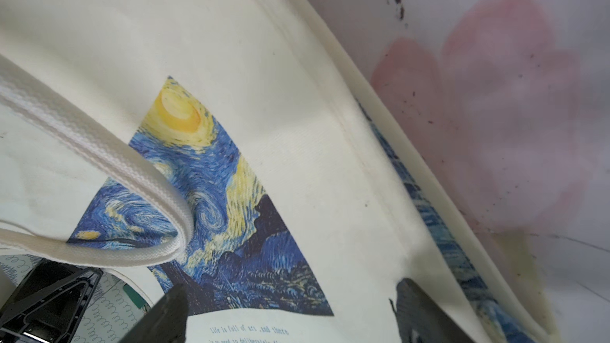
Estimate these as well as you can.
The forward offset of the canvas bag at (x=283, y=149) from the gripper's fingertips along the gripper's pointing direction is 0.042 m.
